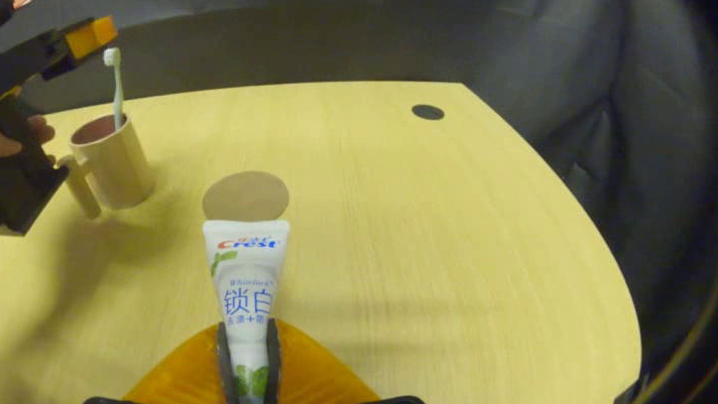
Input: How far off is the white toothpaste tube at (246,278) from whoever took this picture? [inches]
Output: 6
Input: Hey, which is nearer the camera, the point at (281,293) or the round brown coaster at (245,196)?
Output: point at (281,293)
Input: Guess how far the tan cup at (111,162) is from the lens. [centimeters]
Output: 24
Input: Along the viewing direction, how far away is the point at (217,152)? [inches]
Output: 15
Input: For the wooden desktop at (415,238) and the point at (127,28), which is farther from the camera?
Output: point at (127,28)
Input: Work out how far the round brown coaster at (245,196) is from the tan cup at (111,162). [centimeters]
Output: 15
